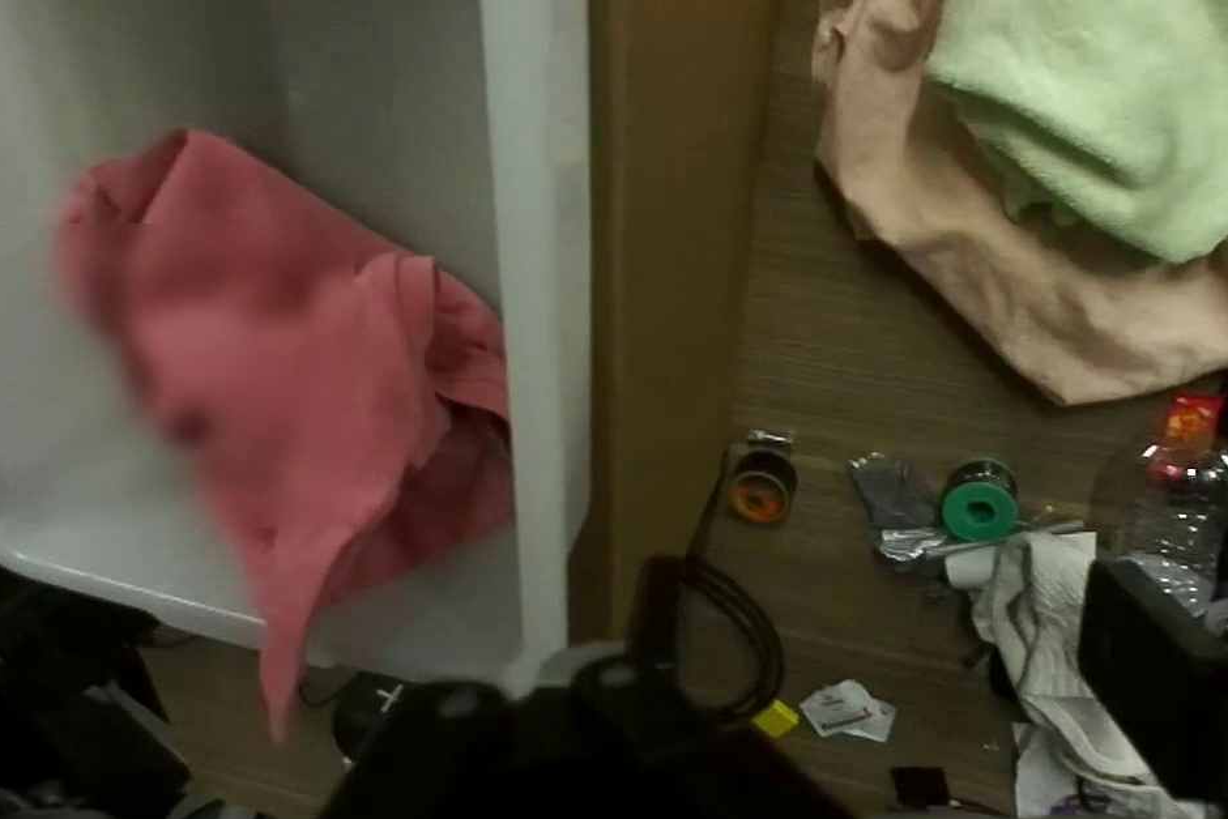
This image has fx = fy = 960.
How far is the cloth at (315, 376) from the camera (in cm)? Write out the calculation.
Real size ≈ 17.6 cm
Endpoints: (201, 132), (406, 569)
Apparent size = √((406 - 201)² + (569 - 132)²) = 483 px
Depth = focal length × real size / apparent size = 960 × 17.6 / 483 = 35.0 cm
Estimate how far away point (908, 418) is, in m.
0.656
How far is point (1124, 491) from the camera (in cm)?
62.4
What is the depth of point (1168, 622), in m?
0.137
